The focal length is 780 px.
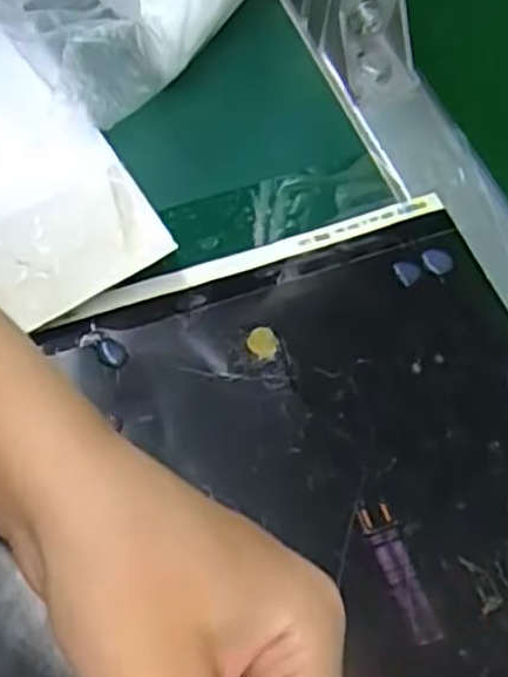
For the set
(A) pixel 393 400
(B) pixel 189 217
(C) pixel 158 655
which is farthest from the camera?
(B) pixel 189 217

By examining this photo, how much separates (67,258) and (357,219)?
0.127m

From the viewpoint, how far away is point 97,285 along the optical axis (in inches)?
12.30

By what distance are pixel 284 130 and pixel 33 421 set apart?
0.292m

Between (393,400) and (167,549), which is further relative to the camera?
(393,400)

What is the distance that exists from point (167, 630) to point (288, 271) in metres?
0.171

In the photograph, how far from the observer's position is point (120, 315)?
0.319 m

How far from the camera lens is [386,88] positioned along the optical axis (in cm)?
37.8

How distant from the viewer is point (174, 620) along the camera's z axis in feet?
0.668

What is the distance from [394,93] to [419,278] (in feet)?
0.339

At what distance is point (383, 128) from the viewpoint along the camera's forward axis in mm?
378

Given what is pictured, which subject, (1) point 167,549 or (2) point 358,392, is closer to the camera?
(1) point 167,549

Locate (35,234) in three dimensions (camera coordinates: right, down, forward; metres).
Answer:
(-0.095, -0.045, 0.329)

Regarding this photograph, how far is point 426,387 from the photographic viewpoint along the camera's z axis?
12.28 inches

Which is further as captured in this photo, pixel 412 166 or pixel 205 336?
pixel 412 166

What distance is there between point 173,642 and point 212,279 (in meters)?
0.164

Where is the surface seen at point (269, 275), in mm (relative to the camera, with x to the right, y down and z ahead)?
(6, -27, 334)

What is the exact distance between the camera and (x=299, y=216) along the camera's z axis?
0.353 m

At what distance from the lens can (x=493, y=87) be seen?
0.641 m

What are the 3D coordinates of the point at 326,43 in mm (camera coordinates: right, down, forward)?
(35, -144, 377)

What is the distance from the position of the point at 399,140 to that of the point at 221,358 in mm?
143

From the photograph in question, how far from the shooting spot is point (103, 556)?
20.3 cm

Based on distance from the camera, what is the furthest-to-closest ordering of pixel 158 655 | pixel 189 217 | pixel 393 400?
pixel 189 217 > pixel 393 400 > pixel 158 655
